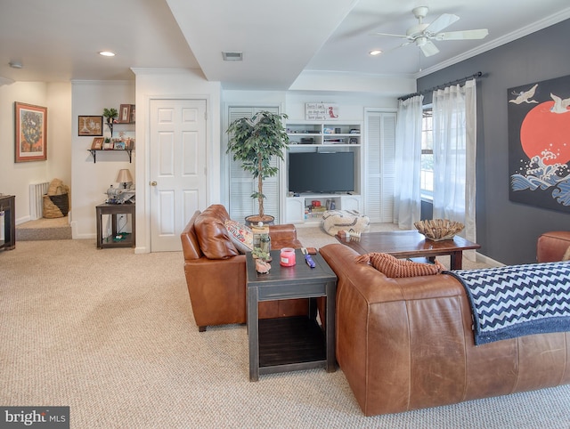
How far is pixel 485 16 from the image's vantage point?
10.8 feet

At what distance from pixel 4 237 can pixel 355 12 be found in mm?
5283

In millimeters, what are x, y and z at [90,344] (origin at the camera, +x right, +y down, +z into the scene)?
(-1331, 886, 2414)

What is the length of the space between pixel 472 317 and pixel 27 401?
7.35 ft

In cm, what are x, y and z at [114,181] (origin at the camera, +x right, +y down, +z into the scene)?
(-257, -50, 532)

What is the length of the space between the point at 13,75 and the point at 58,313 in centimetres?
391

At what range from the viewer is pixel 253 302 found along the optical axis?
1.90 metres

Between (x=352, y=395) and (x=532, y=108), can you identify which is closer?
(x=352, y=395)

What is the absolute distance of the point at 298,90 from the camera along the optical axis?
18.2 ft

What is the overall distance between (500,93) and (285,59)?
2416mm

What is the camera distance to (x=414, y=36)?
10.5ft

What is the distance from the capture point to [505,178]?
3.92m

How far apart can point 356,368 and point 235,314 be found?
113cm

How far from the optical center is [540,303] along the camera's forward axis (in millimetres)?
1631

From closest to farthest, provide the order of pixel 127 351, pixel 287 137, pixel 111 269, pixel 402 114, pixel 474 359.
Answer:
pixel 474 359 < pixel 127 351 < pixel 111 269 < pixel 287 137 < pixel 402 114

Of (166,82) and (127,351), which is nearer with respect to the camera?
(127,351)

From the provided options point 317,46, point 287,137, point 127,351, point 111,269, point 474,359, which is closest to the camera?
point 474,359

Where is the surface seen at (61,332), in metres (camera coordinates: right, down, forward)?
(-1.63, 0.86, 2.57)

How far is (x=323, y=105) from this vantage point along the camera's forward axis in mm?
6117

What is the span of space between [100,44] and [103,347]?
3032mm

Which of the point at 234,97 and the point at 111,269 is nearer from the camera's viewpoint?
the point at 111,269

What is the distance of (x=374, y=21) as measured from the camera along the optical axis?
339cm

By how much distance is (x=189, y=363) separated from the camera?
7.16ft
